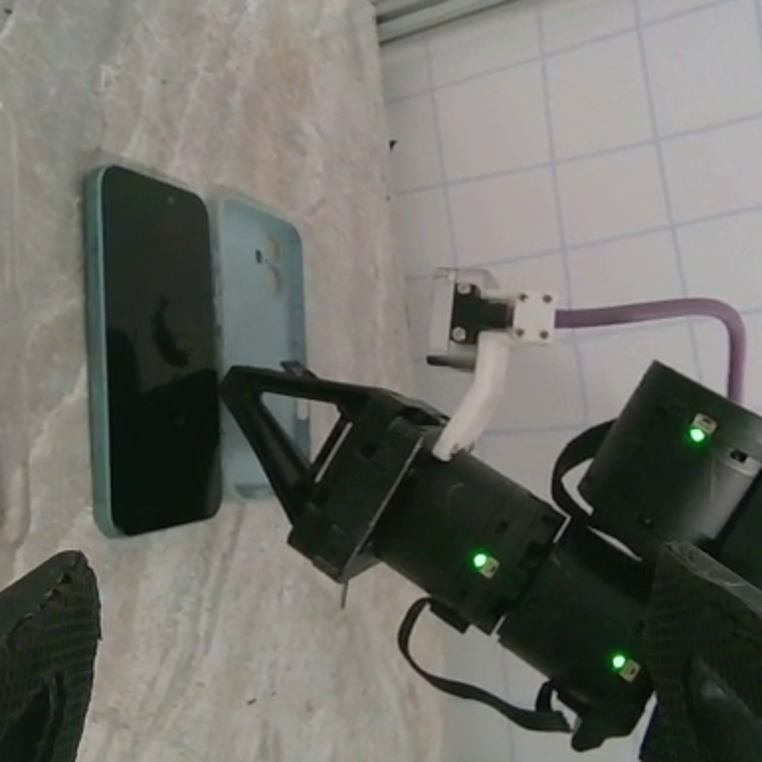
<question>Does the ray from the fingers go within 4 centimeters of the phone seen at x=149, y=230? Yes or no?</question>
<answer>no</answer>
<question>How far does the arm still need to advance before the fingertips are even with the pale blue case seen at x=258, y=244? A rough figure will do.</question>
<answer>32 centimeters</answer>
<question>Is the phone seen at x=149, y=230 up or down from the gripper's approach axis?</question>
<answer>down</answer>
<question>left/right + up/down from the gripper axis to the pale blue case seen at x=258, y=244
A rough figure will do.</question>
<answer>6 centimeters left and 8 centimeters down</answer>
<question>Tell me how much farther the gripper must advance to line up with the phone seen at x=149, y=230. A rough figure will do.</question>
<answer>24 centimeters</answer>
